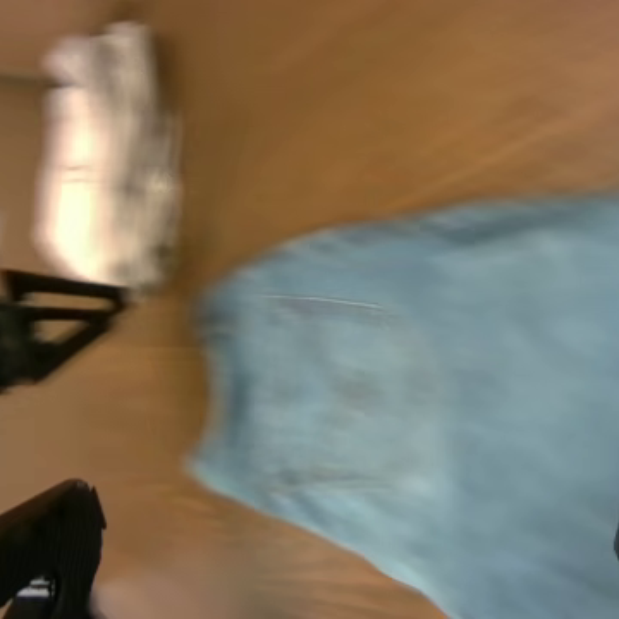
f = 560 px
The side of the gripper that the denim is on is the right.
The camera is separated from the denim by 12 in.
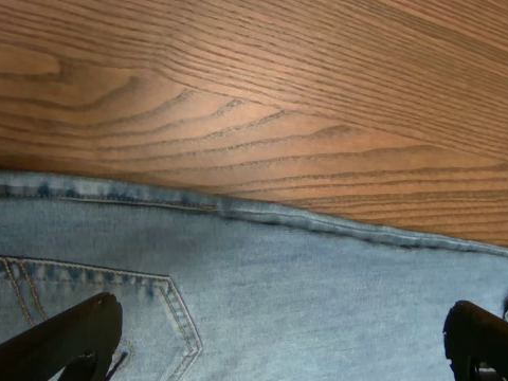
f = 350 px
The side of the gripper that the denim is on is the left.
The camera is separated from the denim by 10 in.
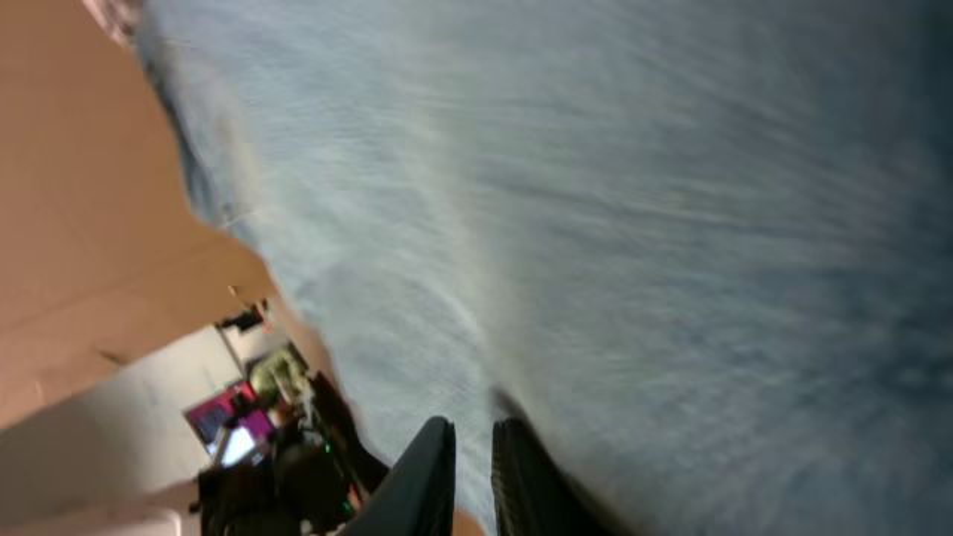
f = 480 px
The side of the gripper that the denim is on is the right.
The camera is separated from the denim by 3 in.
